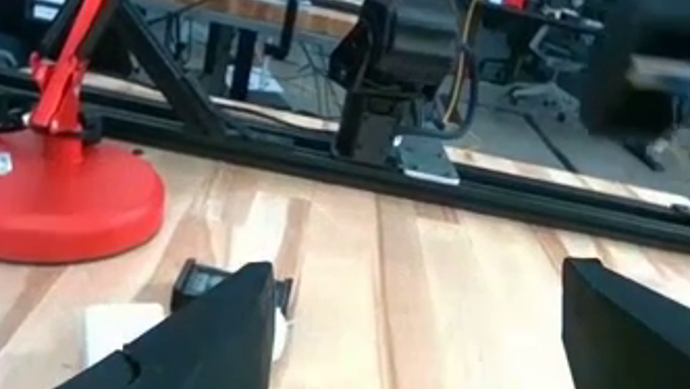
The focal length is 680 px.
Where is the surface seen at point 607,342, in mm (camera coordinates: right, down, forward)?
(35, 19, 88)

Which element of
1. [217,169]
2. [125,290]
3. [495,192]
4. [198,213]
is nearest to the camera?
[125,290]

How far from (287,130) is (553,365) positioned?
0.333 metres

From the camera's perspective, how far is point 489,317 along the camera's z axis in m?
0.435

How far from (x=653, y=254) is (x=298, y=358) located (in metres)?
0.389

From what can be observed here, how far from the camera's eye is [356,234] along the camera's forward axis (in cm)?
50.7

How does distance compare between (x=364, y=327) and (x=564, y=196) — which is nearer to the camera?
(x=364, y=327)

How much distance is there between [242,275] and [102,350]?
0.220 m

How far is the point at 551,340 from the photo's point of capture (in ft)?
1.387

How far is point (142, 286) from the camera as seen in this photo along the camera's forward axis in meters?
0.387

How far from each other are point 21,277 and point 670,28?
0.334 metres

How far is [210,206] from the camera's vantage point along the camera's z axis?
501 millimetres

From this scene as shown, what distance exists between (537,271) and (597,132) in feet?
0.940

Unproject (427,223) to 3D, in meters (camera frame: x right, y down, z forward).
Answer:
(0.068, 0.024, 0.557)

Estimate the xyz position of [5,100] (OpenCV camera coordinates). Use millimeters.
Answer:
(-265, -73, 535)

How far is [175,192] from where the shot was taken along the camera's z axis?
51.1cm

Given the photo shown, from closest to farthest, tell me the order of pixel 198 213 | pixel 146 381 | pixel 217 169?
pixel 146 381, pixel 198 213, pixel 217 169

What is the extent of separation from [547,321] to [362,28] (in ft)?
0.884

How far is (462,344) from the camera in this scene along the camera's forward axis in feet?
1.310

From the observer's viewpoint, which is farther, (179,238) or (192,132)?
(192,132)

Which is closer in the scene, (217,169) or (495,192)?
(217,169)

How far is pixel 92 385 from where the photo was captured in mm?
68

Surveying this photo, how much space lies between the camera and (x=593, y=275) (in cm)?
9.5
